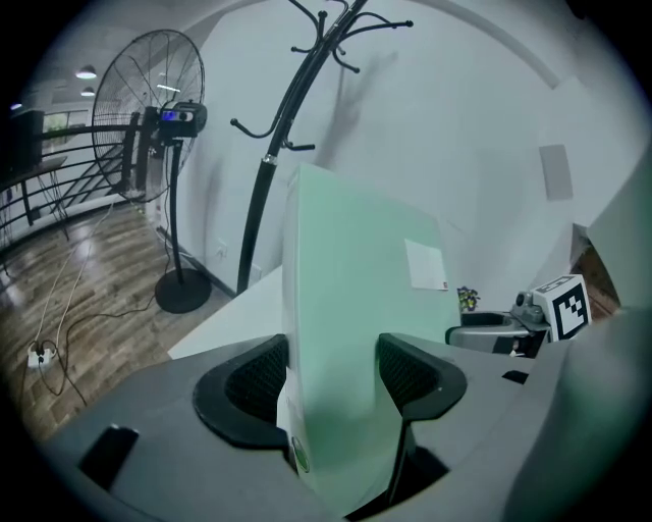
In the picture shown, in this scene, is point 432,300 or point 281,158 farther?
point 281,158

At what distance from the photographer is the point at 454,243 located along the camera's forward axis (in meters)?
0.521

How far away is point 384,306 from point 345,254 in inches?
1.83

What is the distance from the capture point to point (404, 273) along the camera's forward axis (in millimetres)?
116

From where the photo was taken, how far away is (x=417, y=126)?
16.22 inches

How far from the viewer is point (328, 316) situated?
8.8cm

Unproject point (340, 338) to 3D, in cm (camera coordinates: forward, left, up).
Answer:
(8.7, -0.6, -4.8)

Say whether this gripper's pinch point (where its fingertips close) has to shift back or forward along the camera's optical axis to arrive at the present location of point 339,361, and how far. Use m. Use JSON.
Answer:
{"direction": "back", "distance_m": 0.027}

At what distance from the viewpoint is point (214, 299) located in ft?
3.167

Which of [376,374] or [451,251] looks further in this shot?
[451,251]

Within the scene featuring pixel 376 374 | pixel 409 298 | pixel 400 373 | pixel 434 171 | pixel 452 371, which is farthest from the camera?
pixel 434 171

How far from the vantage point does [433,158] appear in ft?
1.442

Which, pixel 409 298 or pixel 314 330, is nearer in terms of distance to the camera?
pixel 314 330

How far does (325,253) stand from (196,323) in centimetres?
118.9

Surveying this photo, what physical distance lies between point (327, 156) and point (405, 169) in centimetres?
30.2

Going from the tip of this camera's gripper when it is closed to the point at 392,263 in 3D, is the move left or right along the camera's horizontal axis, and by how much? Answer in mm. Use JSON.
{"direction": "right", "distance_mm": 40}

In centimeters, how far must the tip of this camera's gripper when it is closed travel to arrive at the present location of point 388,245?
7.5

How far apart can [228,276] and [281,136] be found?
36.52 inches

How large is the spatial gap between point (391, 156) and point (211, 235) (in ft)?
3.569

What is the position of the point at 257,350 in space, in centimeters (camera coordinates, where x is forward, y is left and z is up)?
(6.3, 3.4, -4.2)

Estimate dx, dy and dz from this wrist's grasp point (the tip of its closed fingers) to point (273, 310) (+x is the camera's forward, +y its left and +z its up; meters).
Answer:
(0.161, 0.114, -0.041)

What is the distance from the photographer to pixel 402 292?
0.369 ft

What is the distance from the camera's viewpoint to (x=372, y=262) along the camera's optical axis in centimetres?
10.7

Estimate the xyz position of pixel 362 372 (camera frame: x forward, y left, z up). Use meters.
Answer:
(0.086, -0.020, -0.073)

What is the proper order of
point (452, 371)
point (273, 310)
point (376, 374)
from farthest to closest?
point (273, 310)
point (376, 374)
point (452, 371)

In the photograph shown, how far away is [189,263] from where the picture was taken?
100.8cm

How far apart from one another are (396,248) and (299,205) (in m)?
0.081
